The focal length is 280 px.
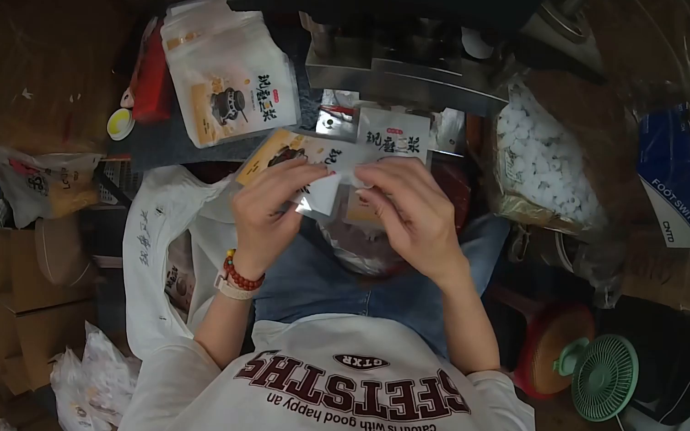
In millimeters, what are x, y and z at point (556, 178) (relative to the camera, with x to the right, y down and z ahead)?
(306, -60, 322)

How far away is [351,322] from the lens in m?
0.371

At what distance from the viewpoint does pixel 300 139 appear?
13.43 inches

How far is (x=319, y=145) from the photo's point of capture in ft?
1.045

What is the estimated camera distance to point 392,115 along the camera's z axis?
34.0 centimetres

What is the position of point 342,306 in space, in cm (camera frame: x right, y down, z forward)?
(-0.3, 15.7, 47.0)

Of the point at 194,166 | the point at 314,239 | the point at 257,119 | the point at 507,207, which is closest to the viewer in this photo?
the point at 507,207

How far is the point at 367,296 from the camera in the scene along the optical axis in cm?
50.6

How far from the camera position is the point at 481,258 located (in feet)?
1.697

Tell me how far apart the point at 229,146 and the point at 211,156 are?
0.102 ft

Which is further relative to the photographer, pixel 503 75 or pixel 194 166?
pixel 194 166

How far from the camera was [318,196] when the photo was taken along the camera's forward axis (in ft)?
0.898

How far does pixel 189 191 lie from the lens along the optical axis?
442mm

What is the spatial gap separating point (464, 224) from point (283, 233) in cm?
43.3

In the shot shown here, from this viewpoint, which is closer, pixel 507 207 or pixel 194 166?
pixel 507 207

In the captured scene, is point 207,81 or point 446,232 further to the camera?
point 207,81

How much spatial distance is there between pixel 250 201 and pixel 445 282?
200 mm

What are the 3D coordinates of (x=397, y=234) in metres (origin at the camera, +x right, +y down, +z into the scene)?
(0.046, 0.016, 0.244)

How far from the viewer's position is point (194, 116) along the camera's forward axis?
14.30 inches

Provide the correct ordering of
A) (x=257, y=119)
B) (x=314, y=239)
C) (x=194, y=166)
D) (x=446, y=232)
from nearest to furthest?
1. (x=446, y=232)
2. (x=257, y=119)
3. (x=314, y=239)
4. (x=194, y=166)

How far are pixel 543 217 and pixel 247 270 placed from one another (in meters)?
0.383

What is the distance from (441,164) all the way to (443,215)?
0.397 meters

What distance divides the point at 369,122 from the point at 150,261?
1.522 feet
